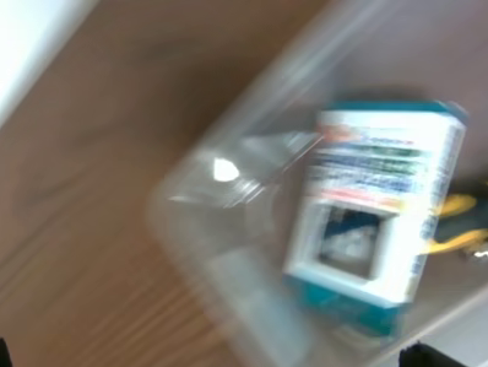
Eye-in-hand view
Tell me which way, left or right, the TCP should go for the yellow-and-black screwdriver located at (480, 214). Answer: Right.
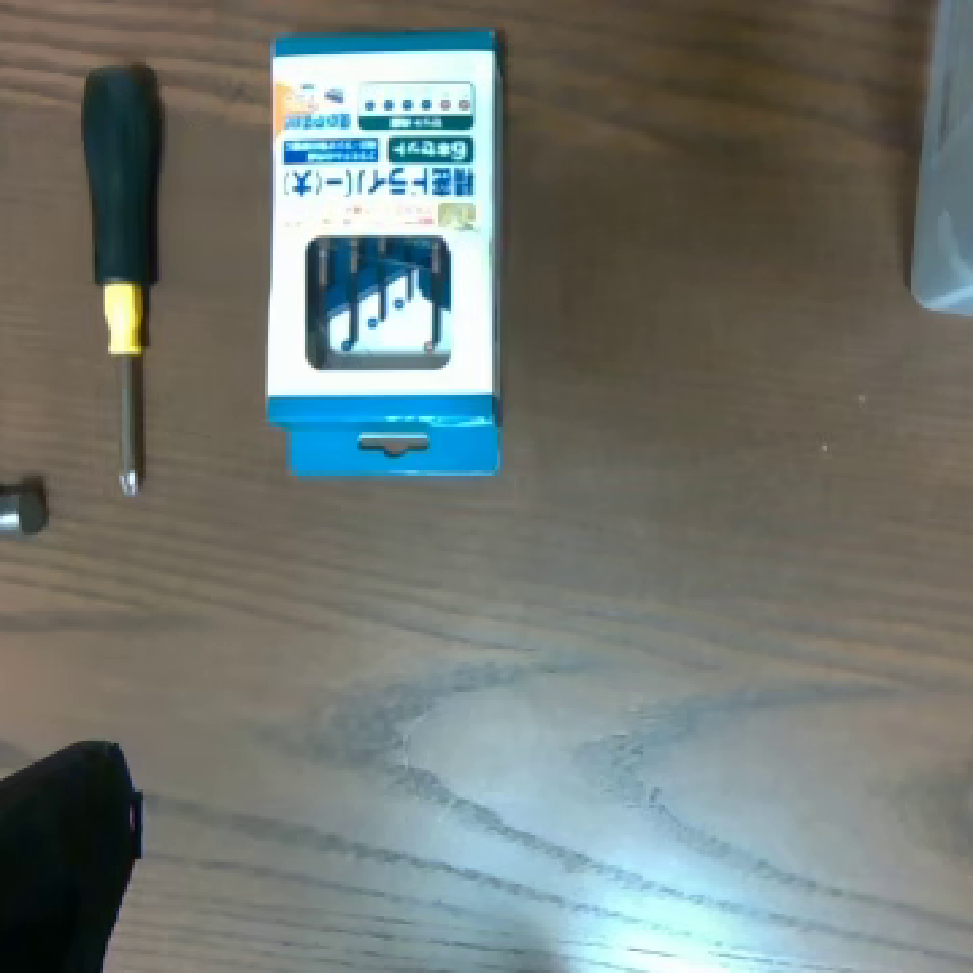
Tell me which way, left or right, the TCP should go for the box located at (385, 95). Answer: Left.
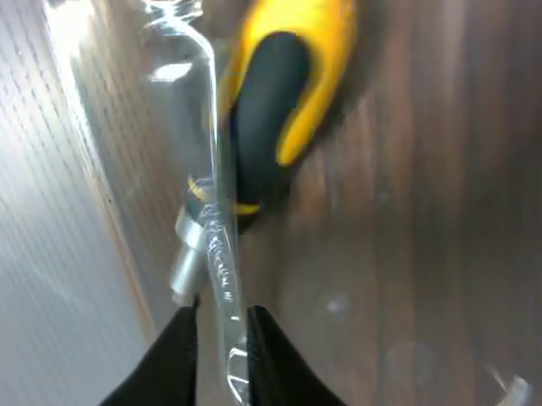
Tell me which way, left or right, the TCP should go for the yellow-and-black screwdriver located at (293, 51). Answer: Right.
